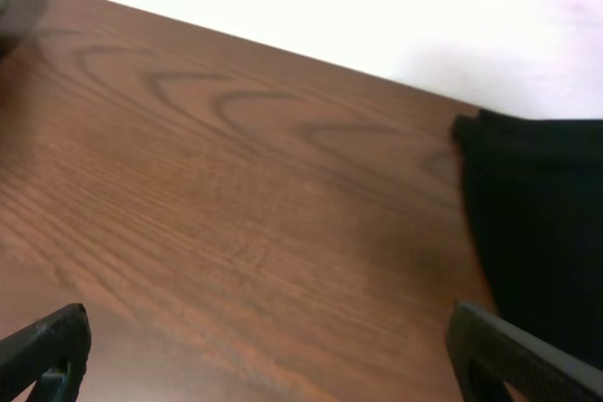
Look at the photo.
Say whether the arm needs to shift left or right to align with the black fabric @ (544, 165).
right

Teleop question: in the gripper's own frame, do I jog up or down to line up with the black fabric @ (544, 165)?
down

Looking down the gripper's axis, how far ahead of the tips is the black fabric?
26.7 centimeters

